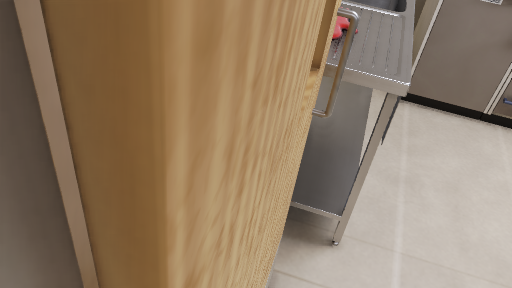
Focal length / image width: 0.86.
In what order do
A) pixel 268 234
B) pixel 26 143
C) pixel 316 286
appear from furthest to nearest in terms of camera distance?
pixel 316 286, pixel 268 234, pixel 26 143

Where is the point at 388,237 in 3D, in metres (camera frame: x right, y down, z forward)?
(0.632, 0.446, 2.104)

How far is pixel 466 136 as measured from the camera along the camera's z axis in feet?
9.21

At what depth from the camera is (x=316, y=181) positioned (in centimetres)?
204.7

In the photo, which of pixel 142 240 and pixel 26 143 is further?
pixel 142 240

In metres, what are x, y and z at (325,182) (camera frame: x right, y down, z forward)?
(0.323, 0.179, 2.049)

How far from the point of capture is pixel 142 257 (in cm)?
21.8

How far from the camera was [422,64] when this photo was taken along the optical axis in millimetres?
2776

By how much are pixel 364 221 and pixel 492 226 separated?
0.68m

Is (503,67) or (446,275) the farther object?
(503,67)

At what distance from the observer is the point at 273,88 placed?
40.0 cm

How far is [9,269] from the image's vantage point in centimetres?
17.6

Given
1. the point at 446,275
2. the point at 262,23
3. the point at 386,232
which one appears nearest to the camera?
the point at 262,23

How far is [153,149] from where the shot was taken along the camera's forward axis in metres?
0.17

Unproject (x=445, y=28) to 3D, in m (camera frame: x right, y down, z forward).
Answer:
(1.119, -0.682, 2.604)

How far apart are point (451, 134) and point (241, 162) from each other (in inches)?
108.75

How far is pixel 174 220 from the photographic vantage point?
21.0 centimetres

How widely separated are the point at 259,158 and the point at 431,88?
2.69 metres

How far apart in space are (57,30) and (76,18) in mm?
10

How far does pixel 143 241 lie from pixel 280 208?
2.880 feet

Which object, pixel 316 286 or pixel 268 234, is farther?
pixel 316 286

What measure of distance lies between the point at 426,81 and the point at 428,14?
41.7 centimetres

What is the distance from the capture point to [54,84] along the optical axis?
0.66 metres
